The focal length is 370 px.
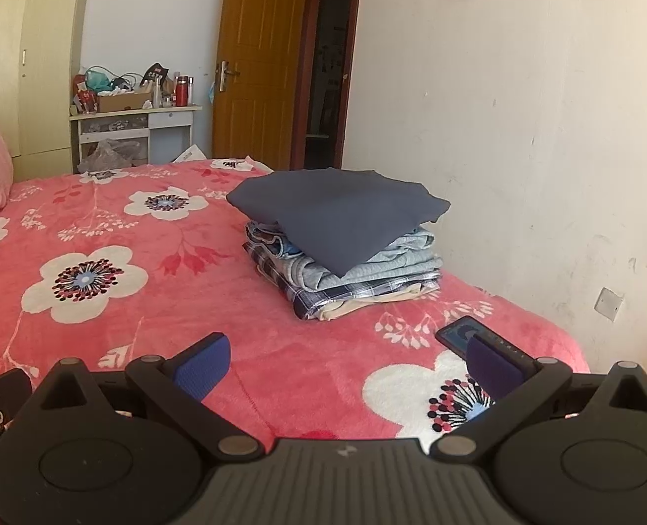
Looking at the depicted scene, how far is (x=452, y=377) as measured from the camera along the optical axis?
1.331ft

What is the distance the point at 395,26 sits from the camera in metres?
1.59

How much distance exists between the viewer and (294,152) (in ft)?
9.54

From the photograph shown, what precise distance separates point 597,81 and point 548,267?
67.7 cm

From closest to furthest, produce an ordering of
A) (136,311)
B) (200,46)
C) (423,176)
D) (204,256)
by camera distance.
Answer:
(136,311) < (204,256) < (423,176) < (200,46)

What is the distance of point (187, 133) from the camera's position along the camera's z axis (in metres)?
2.21

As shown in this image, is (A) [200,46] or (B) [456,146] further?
(A) [200,46]

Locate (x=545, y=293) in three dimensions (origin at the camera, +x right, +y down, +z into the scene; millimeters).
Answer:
(804, 119, 1169)

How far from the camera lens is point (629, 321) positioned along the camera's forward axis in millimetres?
887

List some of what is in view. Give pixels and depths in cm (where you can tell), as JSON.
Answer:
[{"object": "phone", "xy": [468, 335]}, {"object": "wall", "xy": [563, 144], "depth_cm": 100.7}]

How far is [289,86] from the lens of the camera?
2613 millimetres

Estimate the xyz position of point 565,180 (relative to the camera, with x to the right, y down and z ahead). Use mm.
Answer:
(810, -271, 1030)

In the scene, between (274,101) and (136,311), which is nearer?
(136,311)

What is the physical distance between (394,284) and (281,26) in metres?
2.53

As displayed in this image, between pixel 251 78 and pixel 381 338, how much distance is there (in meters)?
2.33

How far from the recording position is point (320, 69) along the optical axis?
2866 millimetres

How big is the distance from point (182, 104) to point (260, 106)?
0.59 metres

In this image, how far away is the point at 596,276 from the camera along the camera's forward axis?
38.71 inches
